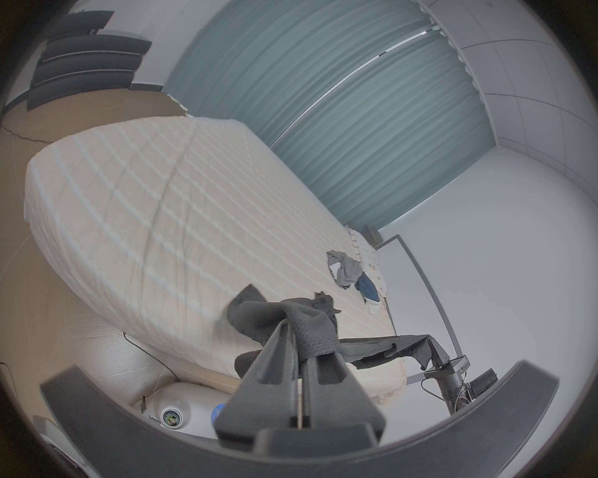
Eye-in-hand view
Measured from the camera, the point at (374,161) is 60 inches away.
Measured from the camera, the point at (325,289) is 28 inches away.
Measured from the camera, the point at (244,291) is 15 inches away.
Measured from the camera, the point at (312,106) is 51 inches away.
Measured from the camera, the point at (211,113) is 52 inches away.
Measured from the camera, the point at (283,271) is 22 inches away.
